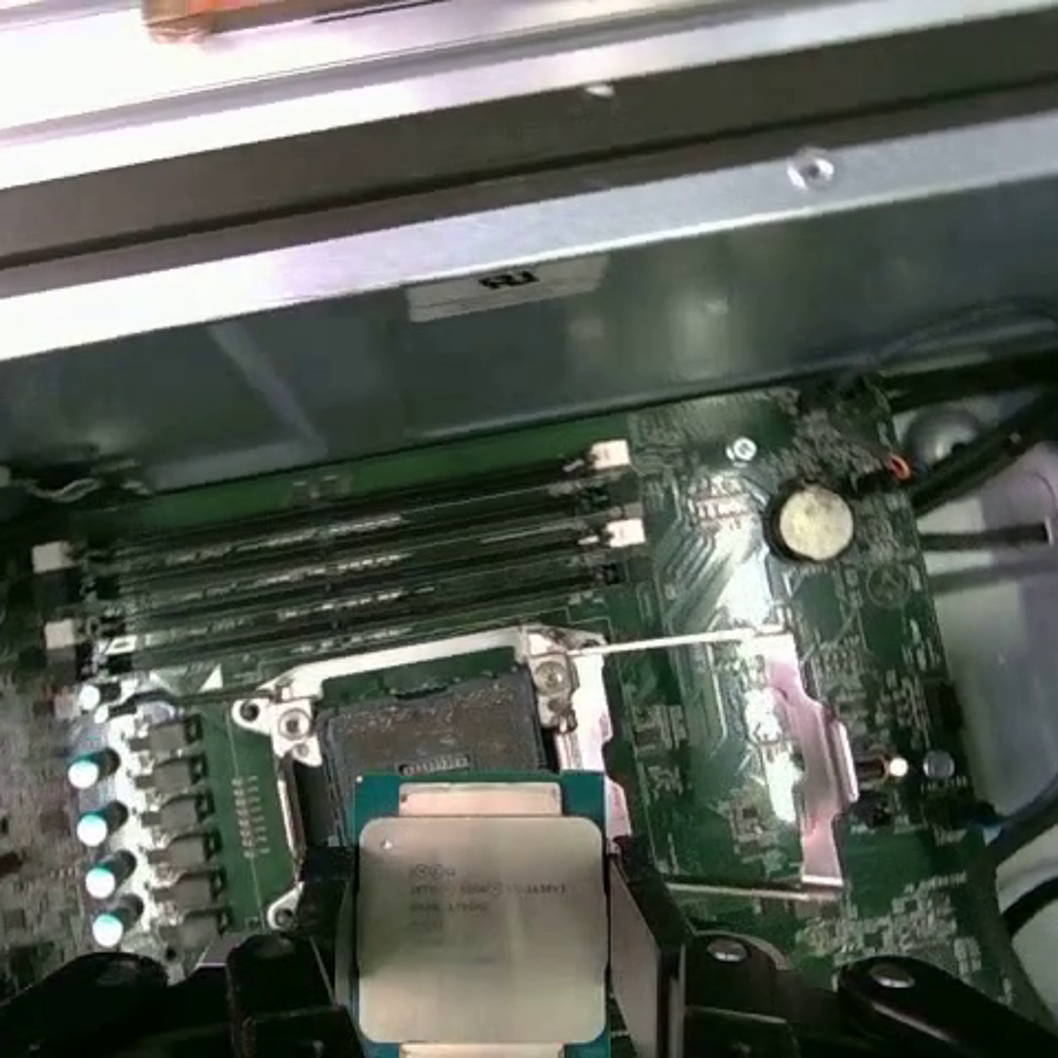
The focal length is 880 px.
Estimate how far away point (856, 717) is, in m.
0.237
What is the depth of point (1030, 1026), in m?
0.095
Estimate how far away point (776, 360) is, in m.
0.224
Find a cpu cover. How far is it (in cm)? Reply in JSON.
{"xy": [799, 757], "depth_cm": 23.7}
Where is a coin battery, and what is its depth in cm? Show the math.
Position in the image: (807, 521)
Edges: (763, 522), (854, 522)
Span in pixels = 854 - 763 = 91 px
Actual span ≈ 2.3 cm
Depth = focal length · actual span / span in pixels = 880 · 2.3 / 91 = 22.2 cm
